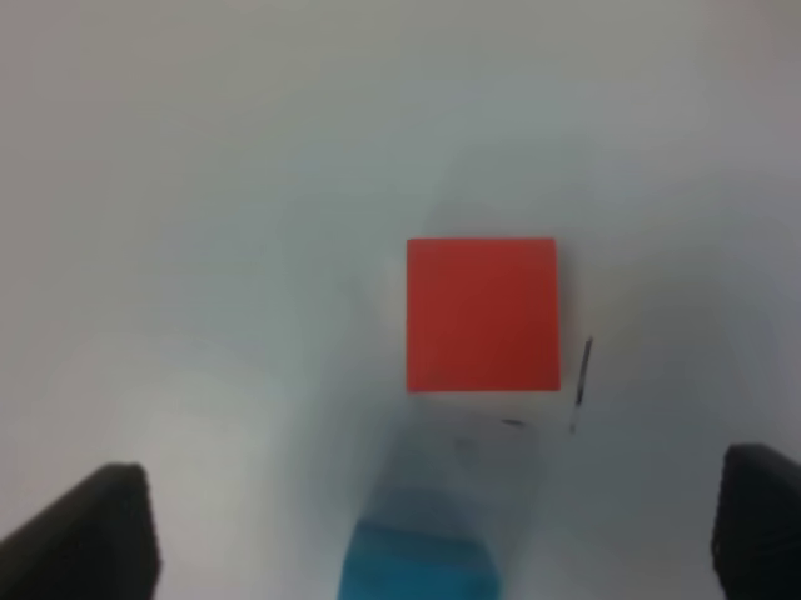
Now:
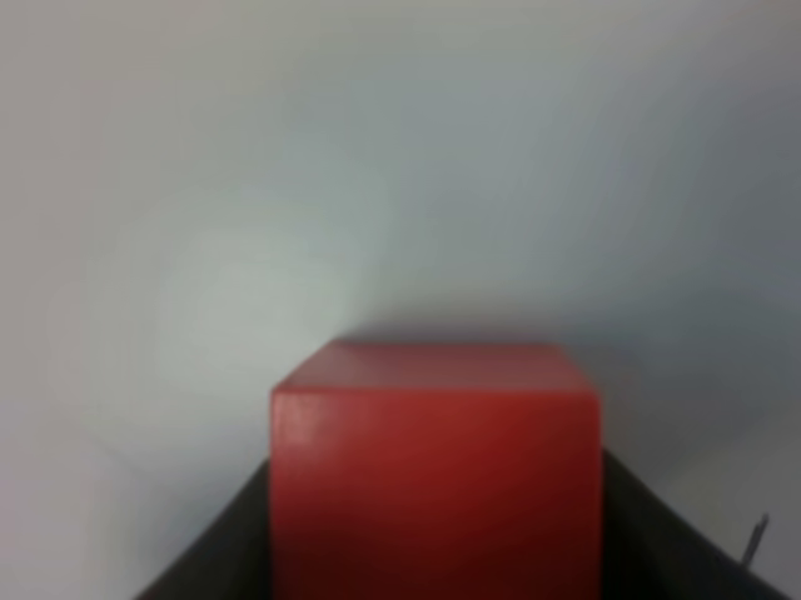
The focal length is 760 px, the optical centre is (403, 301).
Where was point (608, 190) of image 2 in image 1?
[484, 177]
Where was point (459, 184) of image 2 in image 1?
[410, 181]
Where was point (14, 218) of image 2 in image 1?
[176, 220]
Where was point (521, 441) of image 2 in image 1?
[450, 259]
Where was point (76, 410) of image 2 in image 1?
[215, 320]
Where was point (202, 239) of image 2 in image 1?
[278, 221]
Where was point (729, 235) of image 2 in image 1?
[545, 193]
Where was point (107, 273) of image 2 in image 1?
[228, 244]
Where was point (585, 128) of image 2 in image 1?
[468, 148]
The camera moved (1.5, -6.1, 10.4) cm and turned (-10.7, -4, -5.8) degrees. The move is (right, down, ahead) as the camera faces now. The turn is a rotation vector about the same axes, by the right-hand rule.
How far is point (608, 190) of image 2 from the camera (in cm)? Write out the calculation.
Same point in image 1: (484, 177)
Lens distortion: small
Without the rotation = (484, 177) rotated by (10.7, 4, 5.8) degrees = (564, 35)
Shift in y = 35 - 190 = -155 px
Pixels from centre = 35 - 301 = -266 px
Depth = (focal length * move down - pixels from centre * move ahead) / shift = (760 * (-6.1) - (-266) * 10.4) / (-155) = (-4636 - (-2766.4)) / (-155) = -1869.6 / (-155) = 12.1 cm
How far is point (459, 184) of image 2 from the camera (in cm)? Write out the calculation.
Same point in image 1: (410, 181)
Lens distortion: small
Without the rotation = (410, 181) rotated by (10.7, 4, 5.8) degrees = (485, 33)
Shift in y = 33 - 184 = -151 px
Pixels from centre = 33 - 301 = -268 px
Depth = (focal length * move down - pixels from centre * move ahead) / shift = (760 * (-6.1) - (-268) * 10.4) / (-151) = (-4636 - (-2787.2)) / (-151) = -1848.8 / (-151) = 12.2 cm
